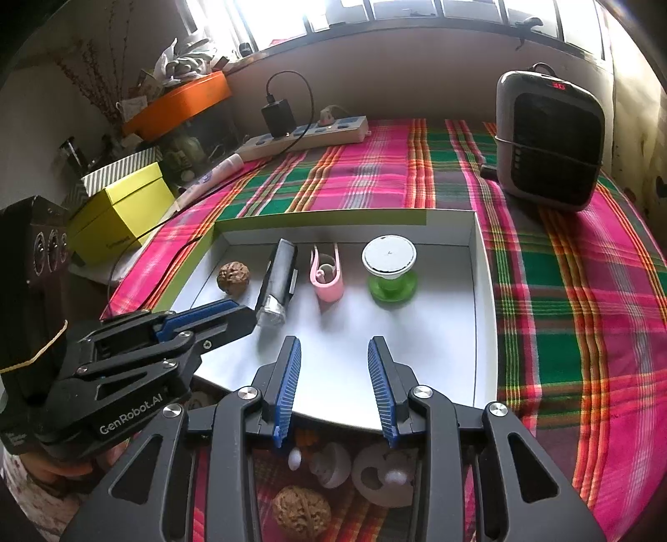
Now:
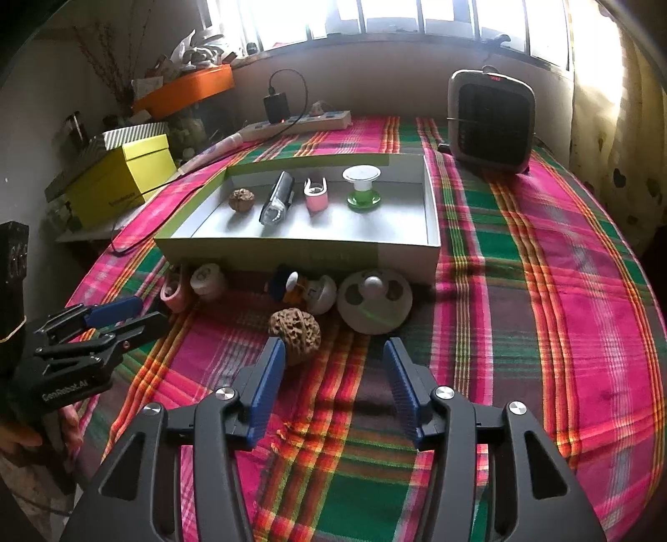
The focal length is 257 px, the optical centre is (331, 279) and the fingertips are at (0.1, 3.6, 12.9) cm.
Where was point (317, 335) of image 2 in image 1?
[326, 519]
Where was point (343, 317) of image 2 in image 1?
[359, 489]
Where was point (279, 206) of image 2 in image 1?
[275, 309]
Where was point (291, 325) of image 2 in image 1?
[295, 518]
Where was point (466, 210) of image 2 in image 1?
[525, 294]
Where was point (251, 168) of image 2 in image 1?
[244, 224]
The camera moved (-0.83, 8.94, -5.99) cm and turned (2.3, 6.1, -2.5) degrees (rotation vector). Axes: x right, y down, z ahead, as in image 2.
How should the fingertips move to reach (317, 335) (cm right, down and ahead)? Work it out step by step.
Same point in image 1: (326, 519)
Lens distortion: too large to triangulate
Depth by eye ≈ 13.9 cm
Right of the camera = (x − centre x) × depth / focal length = (317 − 331) × 13.9 / 257 = -0.8 cm
Down from the camera = (y − centre y) × depth / focal length = (335 − 279) × 13.9 / 257 = 3.0 cm
From the fingertips = (right, down, depth) − fingertips = (-0.8, 3.0, 13.9) − (0.1, 3.6, 12.9) = (-0.9, -0.6, 1.0) cm
Would closing now pinch that exact spot? maybe
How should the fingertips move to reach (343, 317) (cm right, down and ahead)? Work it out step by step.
Same point in image 1: (359, 489)
Lens distortion: too large to triangulate
Depth by eye ≈ 15.1 cm
Right of the camera = (x − centre x) × depth / focal length = (343 − 331) × 15.1 / 257 = 0.7 cm
Down from the camera = (y − centre y) × depth / focal length = (317 − 279) × 15.1 / 257 = 2.2 cm
From the fingertips = (right, down, depth) − fingertips = (0.7, 2.2, 15.1) − (0.1, 3.6, 12.9) = (0.6, -1.4, 2.2) cm
Would closing now pinch that exact spot? no
